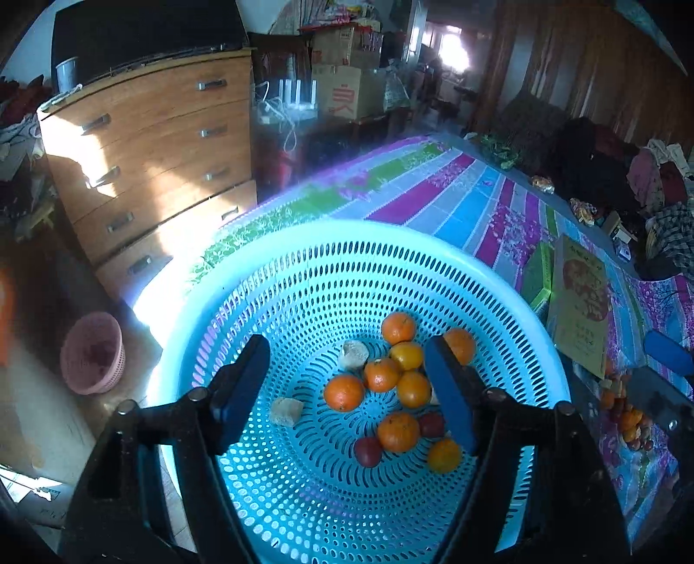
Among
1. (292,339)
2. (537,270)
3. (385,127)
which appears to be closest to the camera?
(292,339)

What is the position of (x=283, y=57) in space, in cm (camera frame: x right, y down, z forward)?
(-32.9, -122.6, 109.5)

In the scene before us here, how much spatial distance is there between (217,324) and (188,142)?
0.848 meters

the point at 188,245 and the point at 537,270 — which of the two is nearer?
the point at 537,270

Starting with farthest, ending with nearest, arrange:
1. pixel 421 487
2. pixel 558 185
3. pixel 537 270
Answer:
pixel 558 185 > pixel 537 270 > pixel 421 487

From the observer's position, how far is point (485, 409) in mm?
66

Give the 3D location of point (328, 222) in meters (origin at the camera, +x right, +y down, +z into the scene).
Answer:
(-0.014, -0.055, 0.272)

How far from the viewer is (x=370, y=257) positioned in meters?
0.296

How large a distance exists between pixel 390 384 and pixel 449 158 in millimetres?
860

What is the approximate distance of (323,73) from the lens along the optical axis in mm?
1187

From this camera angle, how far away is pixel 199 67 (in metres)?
0.574

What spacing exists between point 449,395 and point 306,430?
0.621ft

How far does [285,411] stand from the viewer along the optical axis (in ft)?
0.707

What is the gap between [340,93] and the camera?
124.1 cm

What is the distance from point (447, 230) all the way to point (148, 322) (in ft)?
1.792

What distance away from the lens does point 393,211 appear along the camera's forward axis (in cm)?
51.8

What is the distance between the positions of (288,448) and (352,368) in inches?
4.19

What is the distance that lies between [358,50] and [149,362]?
1.787 metres

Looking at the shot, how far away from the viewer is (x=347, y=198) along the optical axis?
52.1cm

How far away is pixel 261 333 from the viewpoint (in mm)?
257

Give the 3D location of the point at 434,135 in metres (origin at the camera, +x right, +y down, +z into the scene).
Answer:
(0.415, -0.631, 1.024)

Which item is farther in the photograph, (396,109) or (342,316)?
(396,109)

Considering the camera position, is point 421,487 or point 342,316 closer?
point 421,487
